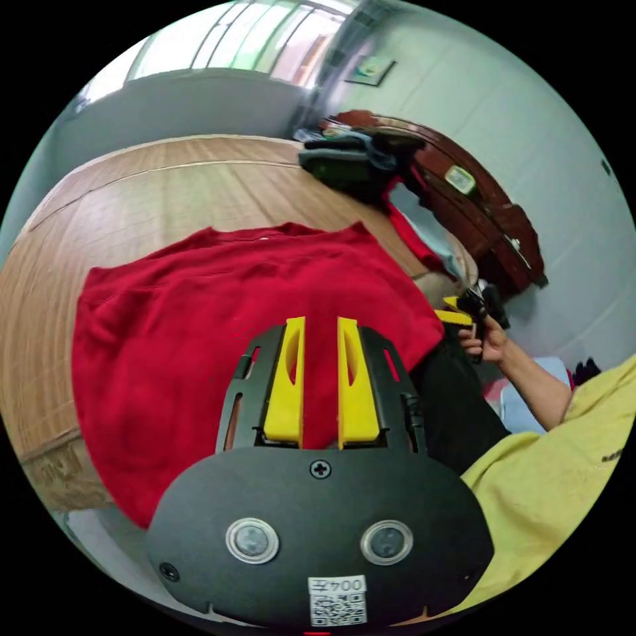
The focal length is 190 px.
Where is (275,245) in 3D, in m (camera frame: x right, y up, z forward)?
(-0.092, 0.165, 0.369)

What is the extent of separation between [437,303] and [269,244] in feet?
2.065

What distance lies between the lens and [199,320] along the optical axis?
0.727 feet

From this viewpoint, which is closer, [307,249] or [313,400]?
[313,400]

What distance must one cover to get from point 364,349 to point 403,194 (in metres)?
1.200

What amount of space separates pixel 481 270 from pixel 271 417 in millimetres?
1422

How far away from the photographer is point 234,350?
220mm

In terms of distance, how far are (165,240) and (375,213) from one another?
0.847 m

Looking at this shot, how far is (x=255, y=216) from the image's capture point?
0.439 metres

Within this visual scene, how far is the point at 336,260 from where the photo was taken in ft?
1.338

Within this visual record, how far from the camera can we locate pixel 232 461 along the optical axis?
0.045m

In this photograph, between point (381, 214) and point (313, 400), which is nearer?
point (313, 400)

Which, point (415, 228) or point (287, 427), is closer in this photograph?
point (287, 427)

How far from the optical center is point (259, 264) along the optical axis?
1.034 ft

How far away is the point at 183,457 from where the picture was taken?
0.138 m

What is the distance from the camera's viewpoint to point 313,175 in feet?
2.547

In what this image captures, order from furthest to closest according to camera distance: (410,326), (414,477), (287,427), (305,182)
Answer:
(305,182) > (410,326) > (287,427) > (414,477)

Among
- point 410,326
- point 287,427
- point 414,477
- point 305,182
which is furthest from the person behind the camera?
point 305,182

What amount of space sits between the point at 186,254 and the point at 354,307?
0.314m

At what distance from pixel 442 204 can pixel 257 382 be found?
1.496m

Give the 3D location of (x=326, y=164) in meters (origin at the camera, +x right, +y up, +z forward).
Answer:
(0.035, 0.749, 0.694)

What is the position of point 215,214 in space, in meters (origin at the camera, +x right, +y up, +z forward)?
(-0.266, 0.280, 0.388)

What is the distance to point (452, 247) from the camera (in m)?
0.904
